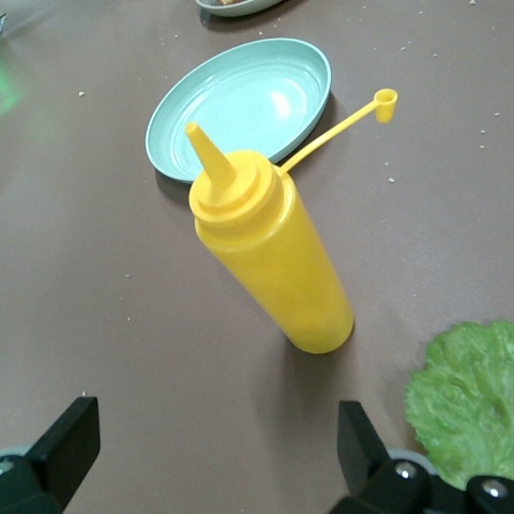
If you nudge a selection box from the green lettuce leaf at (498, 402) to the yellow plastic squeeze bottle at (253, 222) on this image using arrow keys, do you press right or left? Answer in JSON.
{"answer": "left"}
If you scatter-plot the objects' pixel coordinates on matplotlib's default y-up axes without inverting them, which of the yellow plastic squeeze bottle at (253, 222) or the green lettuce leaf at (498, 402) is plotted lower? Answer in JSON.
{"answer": "the yellow plastic squeeze bottle"}
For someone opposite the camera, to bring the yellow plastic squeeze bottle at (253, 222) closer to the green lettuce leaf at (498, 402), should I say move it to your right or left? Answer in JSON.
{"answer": "left"}
